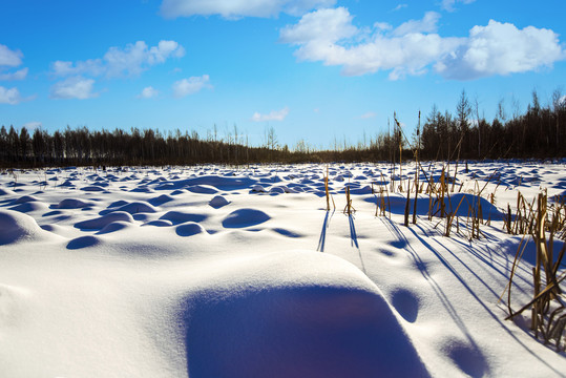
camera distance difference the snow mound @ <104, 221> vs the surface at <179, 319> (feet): 7.0
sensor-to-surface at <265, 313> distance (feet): 5.9
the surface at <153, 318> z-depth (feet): 6.4
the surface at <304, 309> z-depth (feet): 5.9
